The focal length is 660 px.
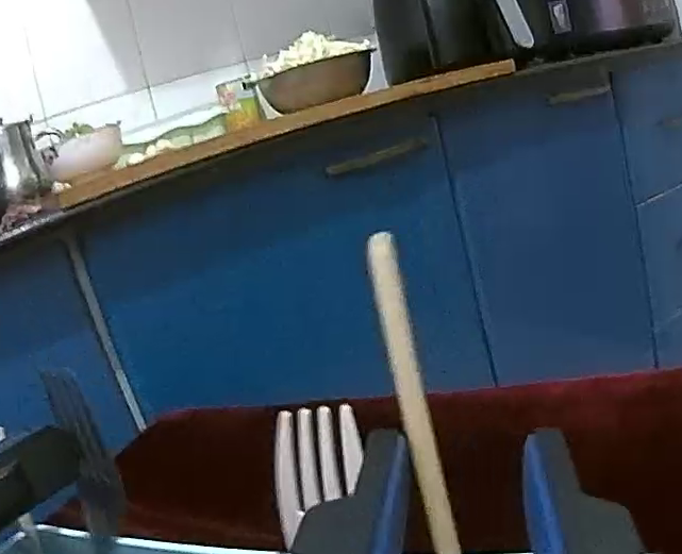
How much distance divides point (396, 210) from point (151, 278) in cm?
30.8

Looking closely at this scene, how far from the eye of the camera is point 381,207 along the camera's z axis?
78.4cm

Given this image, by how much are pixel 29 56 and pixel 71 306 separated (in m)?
0.628

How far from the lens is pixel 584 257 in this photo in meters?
0.976

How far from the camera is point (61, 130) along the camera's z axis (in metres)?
1.046

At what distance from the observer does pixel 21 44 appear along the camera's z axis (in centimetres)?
99.2

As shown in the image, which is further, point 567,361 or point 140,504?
point 567,361

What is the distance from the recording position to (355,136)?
75.5cm

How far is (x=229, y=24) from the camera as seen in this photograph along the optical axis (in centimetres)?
117.3

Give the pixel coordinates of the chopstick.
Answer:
(430,468)

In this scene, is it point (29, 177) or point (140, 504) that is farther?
point (29, 177)

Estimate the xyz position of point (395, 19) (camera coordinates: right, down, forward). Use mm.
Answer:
(84, -458, 1098)

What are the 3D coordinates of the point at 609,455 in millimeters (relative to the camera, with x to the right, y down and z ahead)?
(136, 94, 308)

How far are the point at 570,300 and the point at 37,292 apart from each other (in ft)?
2.470

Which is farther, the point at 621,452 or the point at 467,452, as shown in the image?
the point at 467,452

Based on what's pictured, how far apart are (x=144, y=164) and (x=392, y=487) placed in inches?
22.54

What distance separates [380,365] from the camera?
0.801m

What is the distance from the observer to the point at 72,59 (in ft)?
3.412
